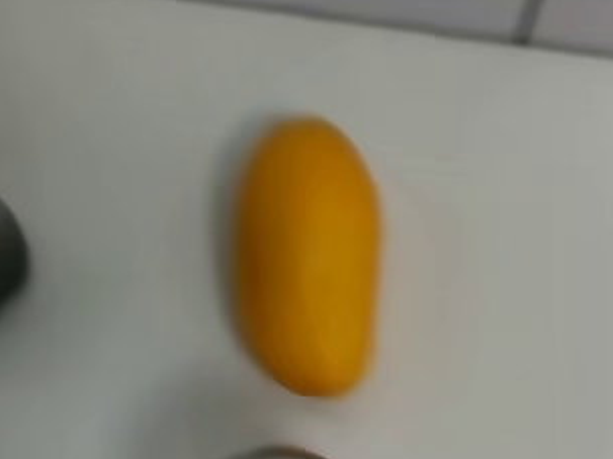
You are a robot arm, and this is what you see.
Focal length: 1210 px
**Question:** What width must the gripper clear to close on the mango at (306,251)? Use cm. Roughly is fine. Just the number.
**Answer:** 6

**Question:** What's the camera's distance to the mango at (306,251)? Use cm. Roughly is fine. Just the number.
**Answer:** 48

